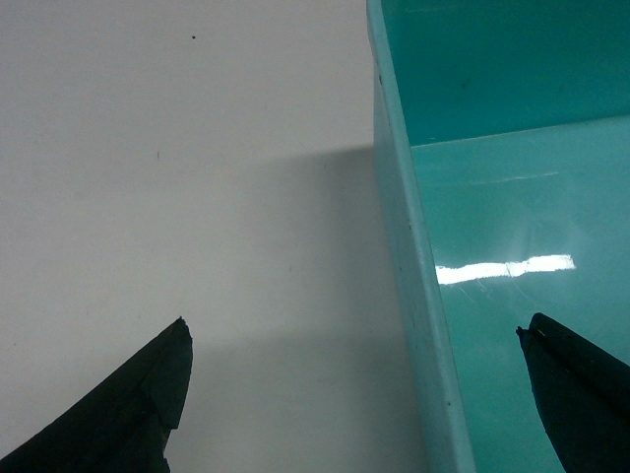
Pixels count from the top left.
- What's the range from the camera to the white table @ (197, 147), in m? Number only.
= 0.206
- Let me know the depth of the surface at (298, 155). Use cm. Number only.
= 20.2
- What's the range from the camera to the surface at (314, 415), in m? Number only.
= 0.165
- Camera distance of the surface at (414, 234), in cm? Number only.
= 8.8
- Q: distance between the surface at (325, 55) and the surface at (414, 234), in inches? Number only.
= 6.6
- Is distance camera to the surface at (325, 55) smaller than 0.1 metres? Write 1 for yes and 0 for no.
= 0
